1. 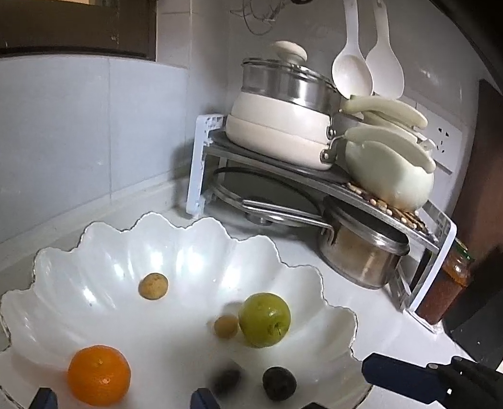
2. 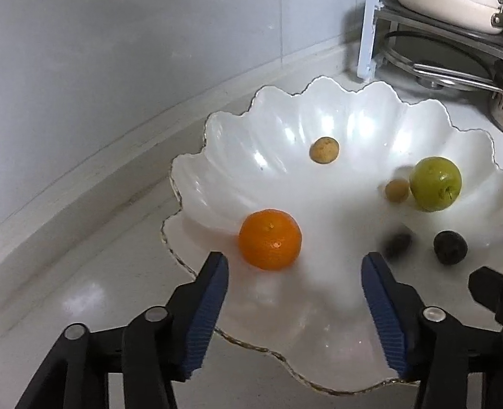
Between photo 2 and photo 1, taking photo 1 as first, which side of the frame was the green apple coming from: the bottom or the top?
the bottom

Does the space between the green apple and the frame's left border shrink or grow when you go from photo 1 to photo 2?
grow

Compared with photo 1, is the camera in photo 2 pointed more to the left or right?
left

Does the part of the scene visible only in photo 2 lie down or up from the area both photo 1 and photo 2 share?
down

